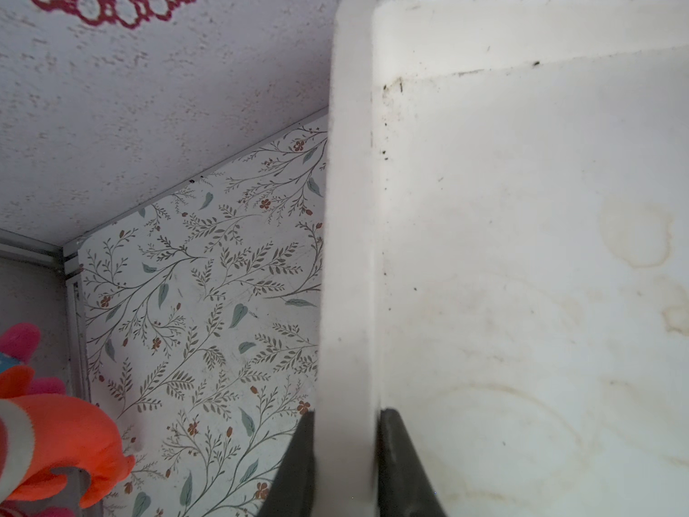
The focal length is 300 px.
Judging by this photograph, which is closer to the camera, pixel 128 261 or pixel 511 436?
pixel 511 436

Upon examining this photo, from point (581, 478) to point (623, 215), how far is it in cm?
7.8

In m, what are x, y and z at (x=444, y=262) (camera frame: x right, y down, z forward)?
(0.035, 0.001, 0.105)

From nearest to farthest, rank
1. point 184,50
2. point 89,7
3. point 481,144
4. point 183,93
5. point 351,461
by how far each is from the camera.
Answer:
1. point 351,461
2. point 481,144
3. point 89,7
4. point 184,50
5. point 183,93

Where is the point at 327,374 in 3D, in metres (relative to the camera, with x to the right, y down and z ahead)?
(-0.004, 0.024, 0.069)

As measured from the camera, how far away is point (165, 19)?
31.1cm

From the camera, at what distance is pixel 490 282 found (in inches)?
3.95

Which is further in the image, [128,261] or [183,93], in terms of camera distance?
[128,261]

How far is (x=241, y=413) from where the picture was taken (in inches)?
14.41

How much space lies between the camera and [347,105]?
0.09 m

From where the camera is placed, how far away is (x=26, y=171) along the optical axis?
1.322 feet

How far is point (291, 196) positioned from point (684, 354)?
0.39 meters

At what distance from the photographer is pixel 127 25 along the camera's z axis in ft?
1.01

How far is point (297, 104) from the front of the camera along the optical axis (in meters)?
0.44

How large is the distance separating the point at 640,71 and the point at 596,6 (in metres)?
0.03

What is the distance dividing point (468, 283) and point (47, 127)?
0.48 meters

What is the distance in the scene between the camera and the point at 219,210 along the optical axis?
44.9 cm

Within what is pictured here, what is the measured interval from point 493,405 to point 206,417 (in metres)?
0.38

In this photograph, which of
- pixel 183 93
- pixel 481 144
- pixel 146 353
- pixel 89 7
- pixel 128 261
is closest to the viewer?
pixel 481 144

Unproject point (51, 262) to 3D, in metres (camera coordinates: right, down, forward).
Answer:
(-0.453, 0.006, 0.505)

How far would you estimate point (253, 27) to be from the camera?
33.9 cm

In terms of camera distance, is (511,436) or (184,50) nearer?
(511,436)

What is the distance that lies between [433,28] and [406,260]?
0.260 feet
